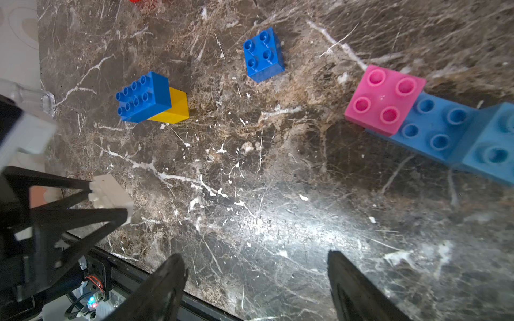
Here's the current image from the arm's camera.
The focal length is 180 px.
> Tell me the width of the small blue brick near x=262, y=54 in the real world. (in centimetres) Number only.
3.4
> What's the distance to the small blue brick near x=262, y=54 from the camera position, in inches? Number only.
6.4
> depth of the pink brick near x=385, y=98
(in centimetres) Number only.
11.0
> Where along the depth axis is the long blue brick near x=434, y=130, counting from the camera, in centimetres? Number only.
11.4
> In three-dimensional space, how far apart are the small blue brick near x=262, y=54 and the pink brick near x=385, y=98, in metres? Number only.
0.104
